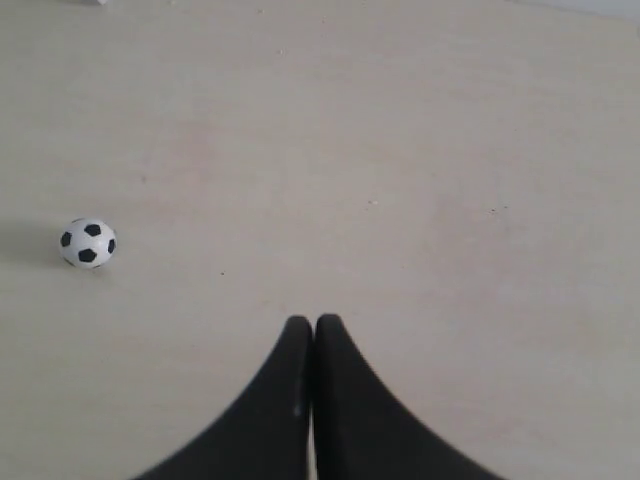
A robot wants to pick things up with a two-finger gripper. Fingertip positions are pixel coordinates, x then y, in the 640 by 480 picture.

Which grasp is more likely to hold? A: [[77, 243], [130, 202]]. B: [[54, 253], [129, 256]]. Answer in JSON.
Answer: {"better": "B", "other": "finger_hits_object"}

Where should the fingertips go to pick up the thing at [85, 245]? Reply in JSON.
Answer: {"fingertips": [[54, 274], [130, 230]]}

